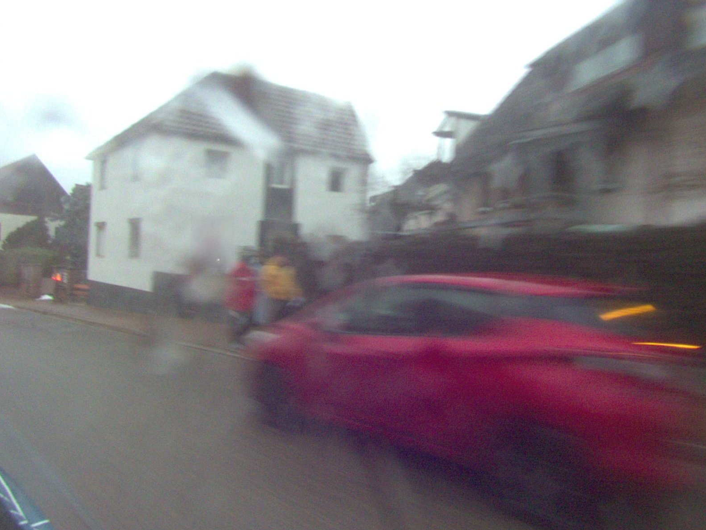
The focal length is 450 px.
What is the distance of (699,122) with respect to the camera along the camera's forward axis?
458cm

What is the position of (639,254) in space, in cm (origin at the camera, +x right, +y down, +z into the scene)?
(337, -12, 520)

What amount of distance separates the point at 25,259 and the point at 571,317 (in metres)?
28.9

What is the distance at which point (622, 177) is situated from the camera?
8.60 metres

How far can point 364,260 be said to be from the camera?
7.78 metres

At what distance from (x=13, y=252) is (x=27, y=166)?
10804 mm

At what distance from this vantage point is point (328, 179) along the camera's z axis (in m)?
16.2

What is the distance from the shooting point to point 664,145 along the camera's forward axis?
304 inches

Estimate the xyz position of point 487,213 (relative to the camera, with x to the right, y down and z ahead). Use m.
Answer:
(4.02, -1.51, 13.21)

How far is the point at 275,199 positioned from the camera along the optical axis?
606 inches

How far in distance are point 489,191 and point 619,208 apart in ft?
17.1

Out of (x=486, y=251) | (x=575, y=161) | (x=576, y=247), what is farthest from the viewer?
(x=575, y=161)

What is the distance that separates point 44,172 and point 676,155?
42.1 metres

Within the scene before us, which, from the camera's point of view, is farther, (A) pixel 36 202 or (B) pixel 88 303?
(A) pixel 36 202

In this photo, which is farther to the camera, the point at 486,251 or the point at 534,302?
the point at 486,251

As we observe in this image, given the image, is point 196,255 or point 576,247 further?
point 196,255

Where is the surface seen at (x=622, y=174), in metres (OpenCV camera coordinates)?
(5.30, -1.74, 8.70)

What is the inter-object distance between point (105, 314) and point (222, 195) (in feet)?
20.0

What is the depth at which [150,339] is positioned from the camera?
1019 centimetres

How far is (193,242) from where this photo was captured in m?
14.3

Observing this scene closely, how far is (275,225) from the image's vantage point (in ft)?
50.8

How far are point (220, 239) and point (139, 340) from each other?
550cm

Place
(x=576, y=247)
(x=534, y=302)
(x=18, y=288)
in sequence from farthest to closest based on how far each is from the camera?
1. (x=18, y=288)
2. (x=576, y=247)
3. (x=534, y=302)
